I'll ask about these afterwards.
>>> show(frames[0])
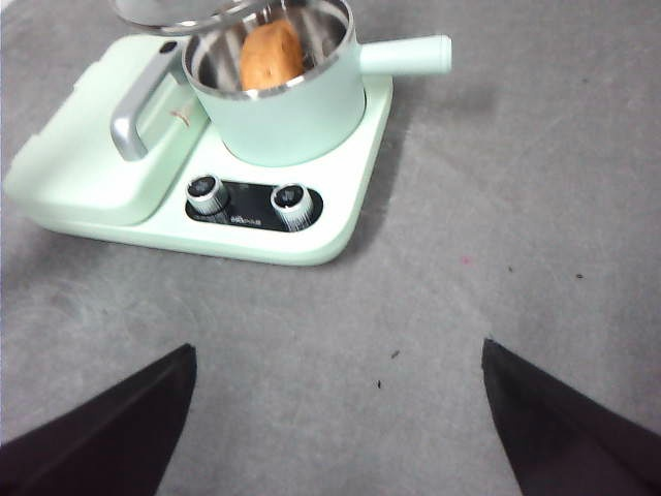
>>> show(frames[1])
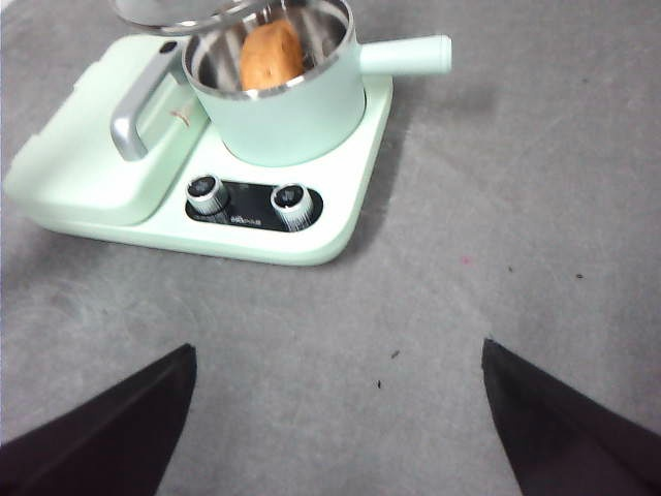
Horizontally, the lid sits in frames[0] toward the left.
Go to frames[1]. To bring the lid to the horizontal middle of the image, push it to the right.
